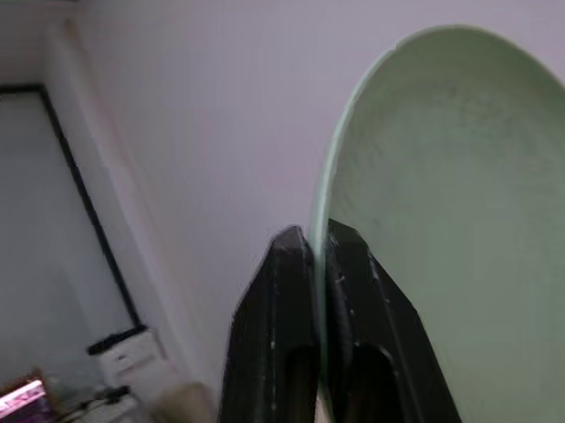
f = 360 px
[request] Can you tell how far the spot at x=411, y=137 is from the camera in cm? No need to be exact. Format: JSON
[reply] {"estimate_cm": 14}
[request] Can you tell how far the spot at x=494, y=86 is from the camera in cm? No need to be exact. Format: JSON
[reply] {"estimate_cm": 15}
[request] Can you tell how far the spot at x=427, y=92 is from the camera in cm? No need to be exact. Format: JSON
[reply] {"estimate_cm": 13}
